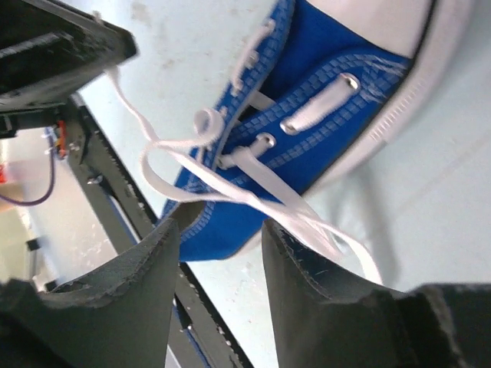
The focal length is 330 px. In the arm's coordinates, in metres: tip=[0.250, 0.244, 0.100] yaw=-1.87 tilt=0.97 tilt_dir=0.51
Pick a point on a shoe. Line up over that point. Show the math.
Shoe: pixel (343, 60)
Spot straight below the gripper: (295, 195)
Offset right in the image ~ 0.027 m
Offset up in the image ~ 0.070 m
Image right, in the arm's axes = (cos(yaw), sin(yaw)) = (cos(-1.87), sin(-1.87)) = (-0.295, -0.956)
Image up, in the arm's axes = (-sin(yaw), cos(yaw)) = (0.956, -0.295)
Move = offset right * image right + offset up * image up = 0.027 * (-0.295, -0.956) + 0.070 * (0.956, -0.295) = (0.059, -0.046) m
New position = tip + move = (0.250, 0.244) + (0.059, -0.046) = (0.309, 0.198) m
Length of the move = sqrt(0.059**2 + (-0.046)**2) = 0.075 m
Already lined up (within 0.02 m)? 0.075 >= 0.02, so no
